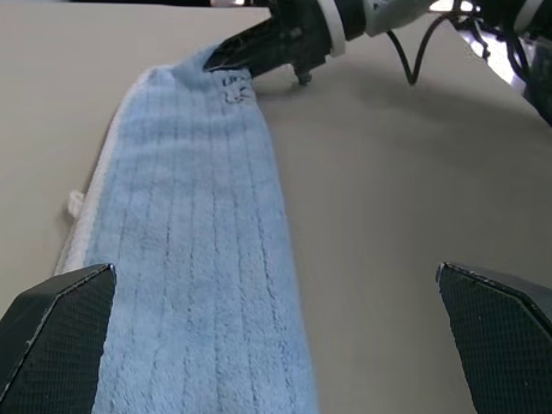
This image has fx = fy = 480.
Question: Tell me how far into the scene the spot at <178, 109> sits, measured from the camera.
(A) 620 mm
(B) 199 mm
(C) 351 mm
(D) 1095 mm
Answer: (C)

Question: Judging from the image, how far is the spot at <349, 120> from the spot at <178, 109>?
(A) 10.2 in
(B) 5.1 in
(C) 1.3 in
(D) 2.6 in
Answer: (B)

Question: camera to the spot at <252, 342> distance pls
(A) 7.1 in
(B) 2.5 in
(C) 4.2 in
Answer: (A)

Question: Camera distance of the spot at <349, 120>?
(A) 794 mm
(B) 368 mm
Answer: (B)

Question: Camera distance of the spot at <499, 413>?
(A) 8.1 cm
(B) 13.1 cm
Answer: (A)

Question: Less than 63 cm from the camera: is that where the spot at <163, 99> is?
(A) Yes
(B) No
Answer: (A)

